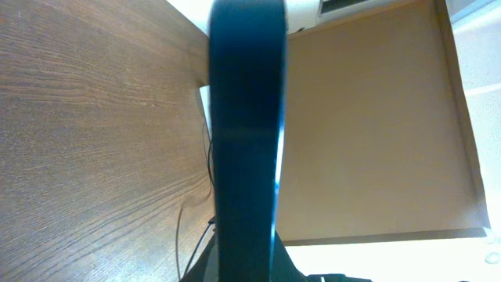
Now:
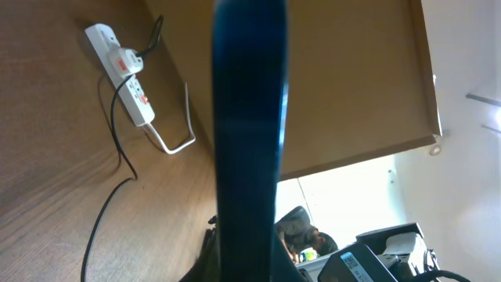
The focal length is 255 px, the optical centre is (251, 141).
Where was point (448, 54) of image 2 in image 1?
out of view
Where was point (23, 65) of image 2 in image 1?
[172, 105]
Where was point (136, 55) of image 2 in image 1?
hidden
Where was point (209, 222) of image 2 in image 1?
hidden
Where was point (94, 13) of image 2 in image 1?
[205, 78]
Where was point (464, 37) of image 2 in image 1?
out of view
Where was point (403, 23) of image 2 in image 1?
[449, 117]
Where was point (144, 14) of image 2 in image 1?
hidden
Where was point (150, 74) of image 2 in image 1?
hidden
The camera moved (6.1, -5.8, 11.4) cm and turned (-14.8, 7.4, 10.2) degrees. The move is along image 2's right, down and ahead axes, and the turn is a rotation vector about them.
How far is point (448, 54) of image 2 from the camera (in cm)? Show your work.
In image 1: out of view, so can't triangulate
Depth ≈ 217.0 cm
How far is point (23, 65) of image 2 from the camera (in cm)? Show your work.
In image 1: (172, 105)
Lens distortion: small
Without the rotation = (172, 105) rotated by (14.8, -7.4, -10.2) degrees = (115, 50)
Parallax in x = 115 − 23 = 92 px
Pixels from centre = 115 − 251 = -136 px
Depth = (focal length × move right − pixels from centre × move ahead) ÷ parallax = (255 × 6.1 − (-136) × 11.4) ÷ 92 = (1555.5 − (-1550.4)) ÷ 92 = 3105.9 ÷ 92 = 33.8 cm
